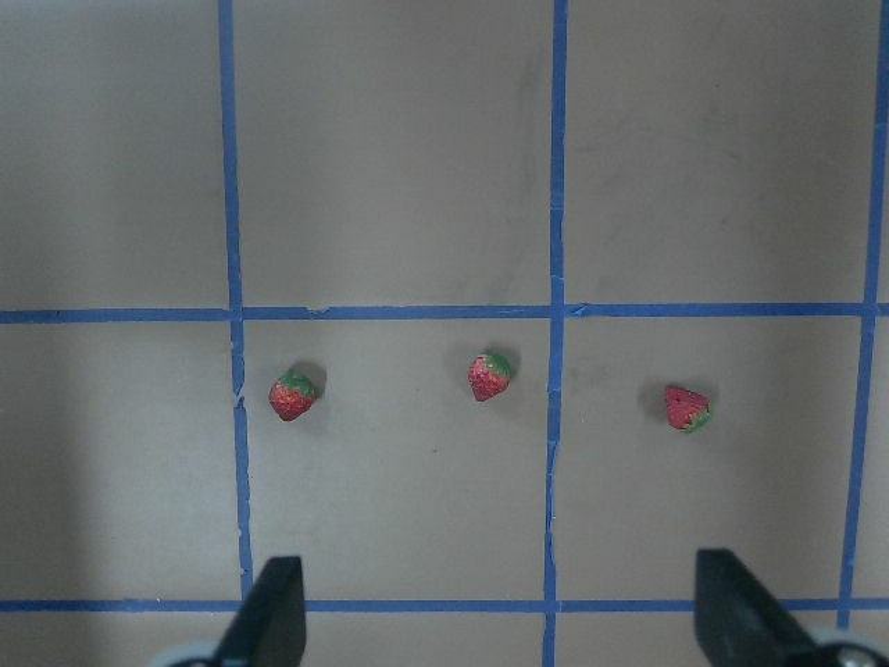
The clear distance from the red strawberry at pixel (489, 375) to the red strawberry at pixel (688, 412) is 117 mm.
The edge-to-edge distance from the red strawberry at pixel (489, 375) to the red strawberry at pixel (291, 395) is 112 mm.
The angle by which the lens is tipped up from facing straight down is 7°.
